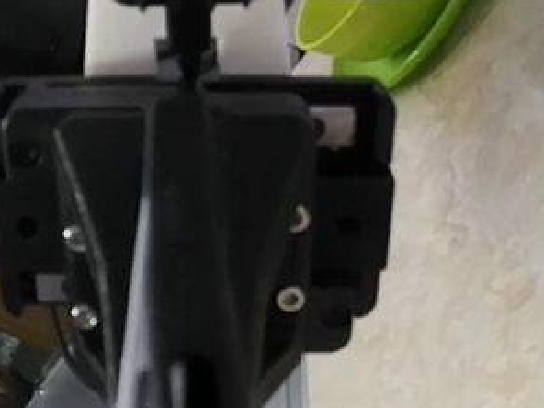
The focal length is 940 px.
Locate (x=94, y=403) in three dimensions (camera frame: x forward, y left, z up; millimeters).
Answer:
(798, 154, -174)

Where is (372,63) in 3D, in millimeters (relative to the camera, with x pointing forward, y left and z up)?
(573, -61, 86)

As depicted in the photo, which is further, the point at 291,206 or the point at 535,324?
the point at 535,324

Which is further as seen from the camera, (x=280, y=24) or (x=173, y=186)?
(x=280, y=24)

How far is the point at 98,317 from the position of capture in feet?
0.70

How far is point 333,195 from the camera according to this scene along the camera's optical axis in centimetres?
22.7

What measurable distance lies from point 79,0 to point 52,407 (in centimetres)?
72.0

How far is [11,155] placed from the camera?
212mm

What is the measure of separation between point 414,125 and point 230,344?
1.342ft

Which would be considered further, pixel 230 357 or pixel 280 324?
pixel 280 324

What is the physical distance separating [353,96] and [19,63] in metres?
0.11

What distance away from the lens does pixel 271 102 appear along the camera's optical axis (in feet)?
0.69

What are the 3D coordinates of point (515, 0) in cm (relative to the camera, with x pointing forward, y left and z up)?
(47.3, -12.5, 10.4)

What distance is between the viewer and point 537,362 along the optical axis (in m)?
0.34

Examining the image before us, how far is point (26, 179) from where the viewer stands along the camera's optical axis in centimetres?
21.7

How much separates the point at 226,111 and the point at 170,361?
4.05 inches

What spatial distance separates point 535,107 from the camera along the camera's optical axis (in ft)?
1.36

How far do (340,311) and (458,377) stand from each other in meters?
0.15

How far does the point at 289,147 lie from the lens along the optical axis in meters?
0.20

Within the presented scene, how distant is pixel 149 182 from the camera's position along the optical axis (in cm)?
14.8

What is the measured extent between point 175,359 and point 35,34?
19.2cm

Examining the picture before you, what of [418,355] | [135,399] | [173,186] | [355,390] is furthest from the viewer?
[355,390]

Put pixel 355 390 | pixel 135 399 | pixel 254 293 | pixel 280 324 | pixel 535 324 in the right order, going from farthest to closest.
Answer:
pixel 355 390
pixel 535 324
pixel 280 324
pixel 254 293
pixel 135 399
